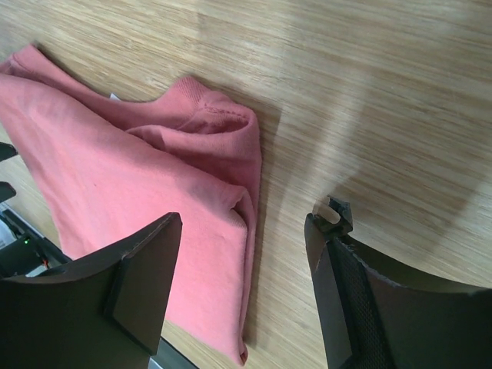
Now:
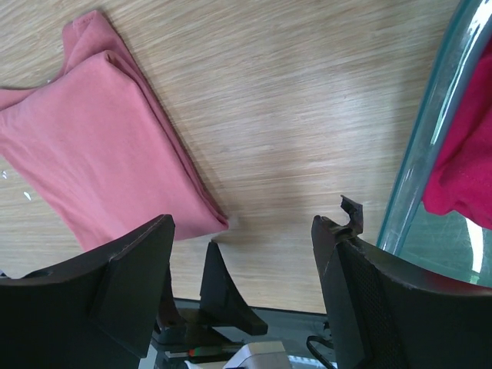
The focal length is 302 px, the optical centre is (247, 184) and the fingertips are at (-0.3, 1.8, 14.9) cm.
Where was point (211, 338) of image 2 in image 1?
out of view
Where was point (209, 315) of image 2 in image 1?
out of view
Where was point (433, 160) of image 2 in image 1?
out of view
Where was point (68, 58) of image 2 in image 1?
[162, 118]
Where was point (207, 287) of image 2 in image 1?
out of view
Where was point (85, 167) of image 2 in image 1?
[111, 218]
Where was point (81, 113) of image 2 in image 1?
[140, 192]
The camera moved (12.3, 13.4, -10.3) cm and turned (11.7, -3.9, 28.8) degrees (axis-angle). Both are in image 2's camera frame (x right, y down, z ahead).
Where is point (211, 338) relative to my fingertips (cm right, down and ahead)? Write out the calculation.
In image 1: out of view, so can't triangulate
Depth by eye ≈ 26.9 cm
Right of the camera ≈ -3.2 cm
Down from the camera ≈ 13.9 cm
Offset = (right, down, depth) - fingertips = (-3.2, 13.9, 26.9) - (-0.3, 1.8, 14.9) = (-2.9, 12.1, 12.0) cm
Is that point where the fingertips would close? no
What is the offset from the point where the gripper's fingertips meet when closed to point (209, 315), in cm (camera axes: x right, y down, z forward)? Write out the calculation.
In image 1: out of view, so can't triangulate
Depth by eye ≈ 33.1 cm
Right of the camera = (x - centre x) × depth / focal length = (209 - 247) × 33.1 / 302 = -4.2 cm
Down from the camera = (y - centre y) × depth / focal length = (315 - 184) × 33.1 / 302 = 14.4 cm
Offset = (right, down, depth) - fingertips = (-4.2, 14.4, 33.1) - (-0.3, 1.8, 14.9) = (-3.9, 12.6, 18.2) cm
Is that point where the fingertips would close? no
